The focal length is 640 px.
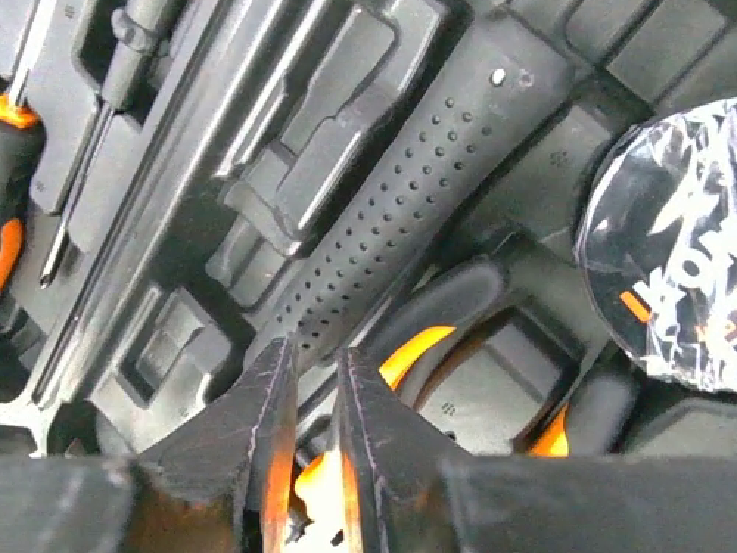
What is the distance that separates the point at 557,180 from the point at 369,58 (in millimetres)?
51

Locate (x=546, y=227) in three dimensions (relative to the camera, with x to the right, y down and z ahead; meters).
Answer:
(0.037, -0.010, 0.137)

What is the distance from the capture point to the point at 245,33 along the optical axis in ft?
0.471

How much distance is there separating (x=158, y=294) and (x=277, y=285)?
0.120 ft

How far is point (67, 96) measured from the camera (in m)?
0.186

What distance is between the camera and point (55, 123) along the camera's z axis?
7.53 inches

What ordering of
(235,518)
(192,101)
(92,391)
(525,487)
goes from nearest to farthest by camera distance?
(525,487) < (235,518) < (192,101) < (92,391)

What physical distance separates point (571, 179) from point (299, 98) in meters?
0.067

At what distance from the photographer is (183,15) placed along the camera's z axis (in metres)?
0.165

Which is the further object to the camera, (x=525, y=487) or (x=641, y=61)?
(x=641, y=61)

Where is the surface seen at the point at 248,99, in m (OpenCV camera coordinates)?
(-0.029, -0.043, 0.152)

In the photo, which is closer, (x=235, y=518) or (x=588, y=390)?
(x=235, y=518)

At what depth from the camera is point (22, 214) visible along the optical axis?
0.736 feet

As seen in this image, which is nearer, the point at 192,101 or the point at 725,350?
the point at 725,350

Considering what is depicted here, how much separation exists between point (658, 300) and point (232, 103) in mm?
102

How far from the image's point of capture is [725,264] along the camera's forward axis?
0.376 feet

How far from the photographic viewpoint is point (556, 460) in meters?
0.035

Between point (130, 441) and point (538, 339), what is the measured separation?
0.142 meters

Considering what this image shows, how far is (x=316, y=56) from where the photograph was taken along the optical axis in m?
0.150

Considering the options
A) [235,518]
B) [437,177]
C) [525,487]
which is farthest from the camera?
[437,177]

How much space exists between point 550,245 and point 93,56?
0.139 metres

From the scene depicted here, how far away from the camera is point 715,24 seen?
5.08 inches

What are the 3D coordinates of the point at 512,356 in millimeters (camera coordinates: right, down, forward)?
(32, 18, 146)
